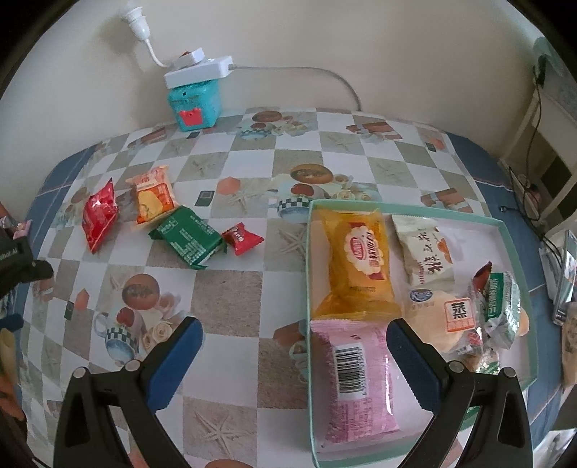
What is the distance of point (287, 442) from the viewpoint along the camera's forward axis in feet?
0.435

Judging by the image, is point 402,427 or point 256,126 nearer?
point 402,427

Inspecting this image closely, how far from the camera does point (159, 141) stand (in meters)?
0.319

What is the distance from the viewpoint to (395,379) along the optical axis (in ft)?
0.510

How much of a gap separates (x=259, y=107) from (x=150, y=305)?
1.275 ft

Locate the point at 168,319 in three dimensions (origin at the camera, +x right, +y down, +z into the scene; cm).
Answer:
(-11.7, 6.2, 17.9)

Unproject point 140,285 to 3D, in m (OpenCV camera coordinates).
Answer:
(-0.161, 0.034, 0.193)

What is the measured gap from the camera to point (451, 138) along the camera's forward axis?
0.358 metres

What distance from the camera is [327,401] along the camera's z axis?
129 mm

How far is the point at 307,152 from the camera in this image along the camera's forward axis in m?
0.290

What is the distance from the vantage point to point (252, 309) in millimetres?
188

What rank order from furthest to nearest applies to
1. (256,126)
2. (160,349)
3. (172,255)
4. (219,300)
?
(256,126), (172,255), (219,300), (160,349)

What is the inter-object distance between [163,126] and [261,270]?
0.392 metres

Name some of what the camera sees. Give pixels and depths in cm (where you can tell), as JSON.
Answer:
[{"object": "teal box", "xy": [195, 103], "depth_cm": 27.5}, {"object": "teal-rimmed tray", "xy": [512, 253]}, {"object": "white packet", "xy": [426, 252], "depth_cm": 19.3}, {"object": "small red candy", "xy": [242, 238], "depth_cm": 20.0}, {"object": "pink wrapped snack", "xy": [355, 378], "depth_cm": 12.6}, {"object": "yellow packet", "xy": [361, 266], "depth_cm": 15.8}]

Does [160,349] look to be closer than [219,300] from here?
Yes

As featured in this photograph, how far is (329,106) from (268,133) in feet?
0.516

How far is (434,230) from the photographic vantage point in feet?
0.687

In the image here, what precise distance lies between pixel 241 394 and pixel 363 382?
0.098 meters
